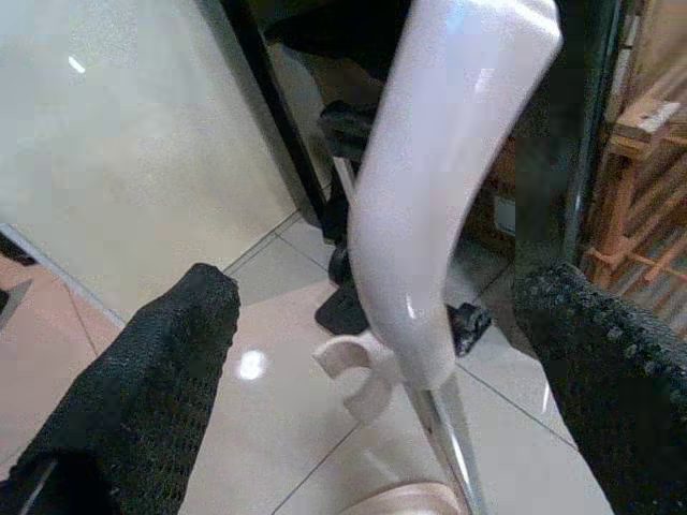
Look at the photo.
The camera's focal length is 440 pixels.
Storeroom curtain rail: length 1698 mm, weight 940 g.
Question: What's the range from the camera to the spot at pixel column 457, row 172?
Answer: about 0.071 metres

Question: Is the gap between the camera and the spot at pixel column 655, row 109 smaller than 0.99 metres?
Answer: yes

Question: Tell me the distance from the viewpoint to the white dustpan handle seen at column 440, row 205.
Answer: about 0.074 metres

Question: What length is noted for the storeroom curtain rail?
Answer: The storeroom curtain rail is noted as 1698 mm long.

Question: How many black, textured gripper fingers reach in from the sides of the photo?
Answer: There are two black, textured gripper fingers.

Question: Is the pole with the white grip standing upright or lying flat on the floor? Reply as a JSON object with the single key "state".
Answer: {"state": "upright"}

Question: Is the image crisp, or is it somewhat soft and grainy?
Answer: Somewhat soft and grainy

